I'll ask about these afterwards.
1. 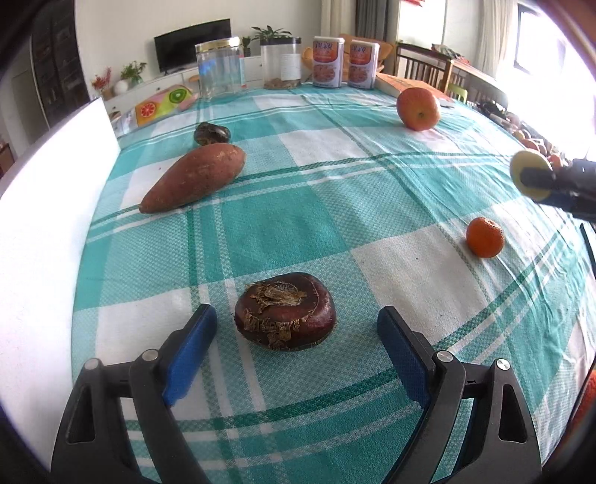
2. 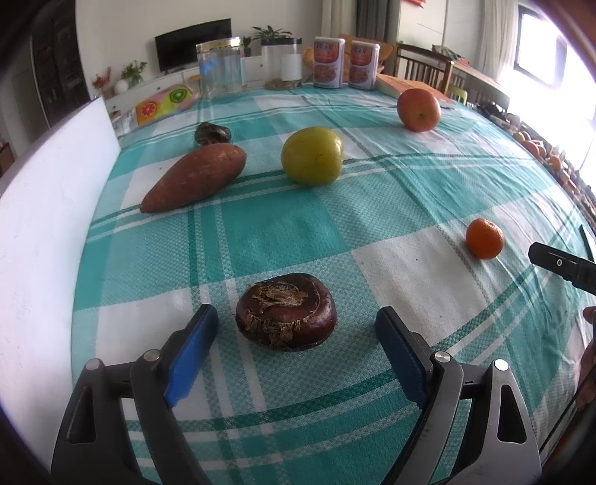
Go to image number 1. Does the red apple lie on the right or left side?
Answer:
right
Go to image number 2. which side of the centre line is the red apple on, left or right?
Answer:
right
